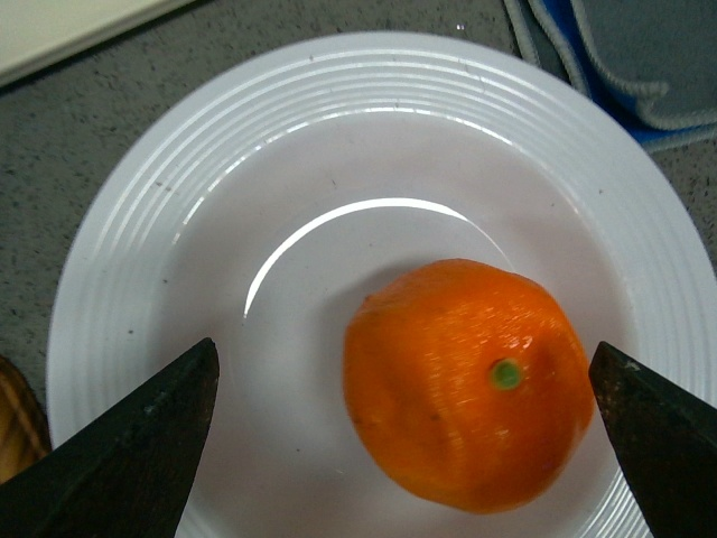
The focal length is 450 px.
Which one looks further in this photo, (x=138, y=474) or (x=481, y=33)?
(x=481, y=33)

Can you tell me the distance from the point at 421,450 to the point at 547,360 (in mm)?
38

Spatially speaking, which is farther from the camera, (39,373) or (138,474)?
(39,373)

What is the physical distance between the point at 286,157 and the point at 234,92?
0.029 m

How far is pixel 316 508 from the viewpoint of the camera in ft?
0.502

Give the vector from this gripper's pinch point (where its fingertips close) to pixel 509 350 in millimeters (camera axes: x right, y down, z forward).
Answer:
(27, 0, 9)

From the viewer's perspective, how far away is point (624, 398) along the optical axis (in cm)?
8.9

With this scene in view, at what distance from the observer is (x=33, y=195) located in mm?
186

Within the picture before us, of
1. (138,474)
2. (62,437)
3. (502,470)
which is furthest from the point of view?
(62,437)

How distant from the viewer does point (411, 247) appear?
0.179 m

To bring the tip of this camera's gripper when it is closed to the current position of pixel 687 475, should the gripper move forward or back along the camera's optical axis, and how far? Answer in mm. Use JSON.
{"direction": "back", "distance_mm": 27}

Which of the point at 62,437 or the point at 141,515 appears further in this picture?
the point at 62,437

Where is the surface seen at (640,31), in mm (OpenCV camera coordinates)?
(128, -111, 201)

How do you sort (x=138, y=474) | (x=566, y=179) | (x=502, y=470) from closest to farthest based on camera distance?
(x=138, y=474) → (x=502, y=470) → (x=566, y=179)

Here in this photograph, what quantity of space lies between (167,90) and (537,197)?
16.5cm

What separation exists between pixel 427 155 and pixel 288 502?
135 mm

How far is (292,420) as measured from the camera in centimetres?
16.4

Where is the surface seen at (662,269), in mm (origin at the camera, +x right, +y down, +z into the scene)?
(105, -2, 153)

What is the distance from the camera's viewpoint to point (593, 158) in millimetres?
161

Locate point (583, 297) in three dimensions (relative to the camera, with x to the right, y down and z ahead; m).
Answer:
(0.082, 0.008, 0.163)

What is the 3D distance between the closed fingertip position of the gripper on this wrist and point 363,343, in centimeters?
2.6

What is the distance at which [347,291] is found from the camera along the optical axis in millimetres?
175

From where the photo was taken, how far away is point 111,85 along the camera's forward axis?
19.9cm

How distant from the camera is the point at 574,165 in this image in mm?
162

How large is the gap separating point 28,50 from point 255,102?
0.385 feet

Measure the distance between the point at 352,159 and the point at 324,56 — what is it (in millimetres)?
38

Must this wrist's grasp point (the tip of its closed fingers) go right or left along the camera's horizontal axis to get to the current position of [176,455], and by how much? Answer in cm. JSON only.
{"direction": "left", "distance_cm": 4.4}
